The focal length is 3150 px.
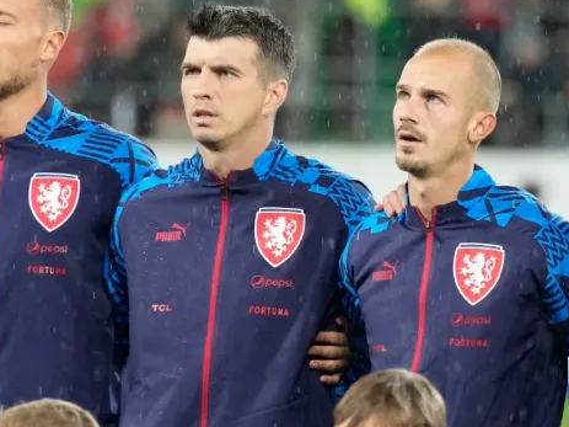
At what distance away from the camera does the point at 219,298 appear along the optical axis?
10.8m

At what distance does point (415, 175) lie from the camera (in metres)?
10.8

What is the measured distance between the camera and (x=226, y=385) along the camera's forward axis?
10709 millimetres

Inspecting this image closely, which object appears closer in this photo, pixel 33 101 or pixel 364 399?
pixel 364 399

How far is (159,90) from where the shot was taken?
2658 centimetres

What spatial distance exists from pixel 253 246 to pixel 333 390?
599mm

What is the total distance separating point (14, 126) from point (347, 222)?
127 centimetres

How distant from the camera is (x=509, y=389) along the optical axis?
34.2ft

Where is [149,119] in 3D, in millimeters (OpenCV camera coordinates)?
(-1138, -787, 26531)

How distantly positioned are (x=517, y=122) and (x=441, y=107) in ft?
52.0

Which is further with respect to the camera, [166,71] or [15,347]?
[166,71]

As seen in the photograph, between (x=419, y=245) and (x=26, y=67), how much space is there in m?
1.60

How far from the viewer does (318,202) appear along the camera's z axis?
36.3 feet

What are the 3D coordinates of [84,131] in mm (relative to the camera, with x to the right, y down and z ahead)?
(-729, -300, 11471)

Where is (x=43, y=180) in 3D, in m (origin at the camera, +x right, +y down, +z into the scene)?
(-0.86, -0.12, 11.24)

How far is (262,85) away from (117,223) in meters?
0.71

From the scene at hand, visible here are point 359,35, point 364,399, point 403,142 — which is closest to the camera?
point 364,399

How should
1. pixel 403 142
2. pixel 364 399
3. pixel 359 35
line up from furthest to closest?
pixel 359 35
pixel 403 142
pixel 364 399

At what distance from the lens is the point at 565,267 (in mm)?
10559

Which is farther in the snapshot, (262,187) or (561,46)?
(561,46)

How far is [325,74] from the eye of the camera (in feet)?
86.3

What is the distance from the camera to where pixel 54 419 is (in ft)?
24.9

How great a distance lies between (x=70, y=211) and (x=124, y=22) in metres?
16.2
